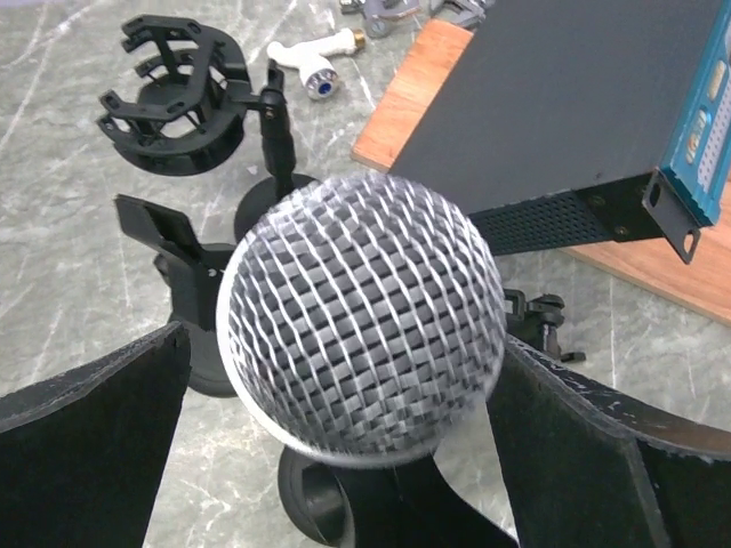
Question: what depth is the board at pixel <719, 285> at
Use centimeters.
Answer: The board at pixel <719, 285> sits about 48.5 cm away.

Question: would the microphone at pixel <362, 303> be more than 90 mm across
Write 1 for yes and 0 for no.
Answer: 0

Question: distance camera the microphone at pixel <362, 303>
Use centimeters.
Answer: It's roughly 10.1 cm from the lens.

